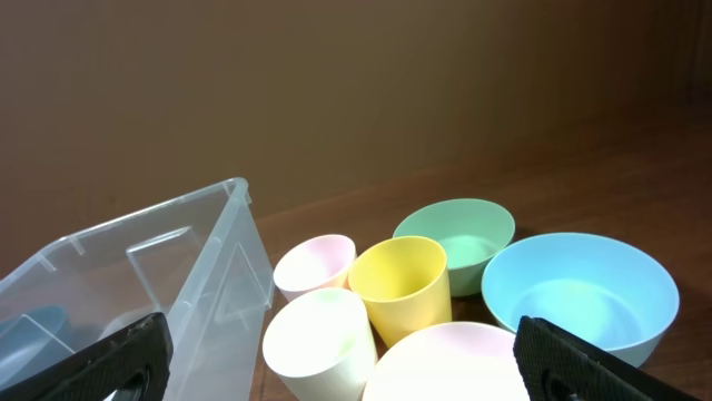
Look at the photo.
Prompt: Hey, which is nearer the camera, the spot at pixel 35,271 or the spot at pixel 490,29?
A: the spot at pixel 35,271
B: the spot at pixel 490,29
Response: A

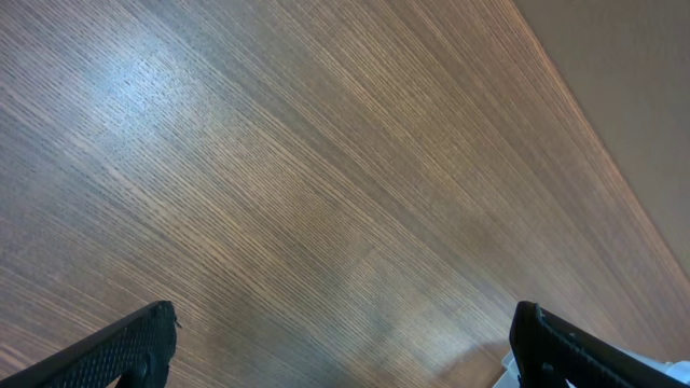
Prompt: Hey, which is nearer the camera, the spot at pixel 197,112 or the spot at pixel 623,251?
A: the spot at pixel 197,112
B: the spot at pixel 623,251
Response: A

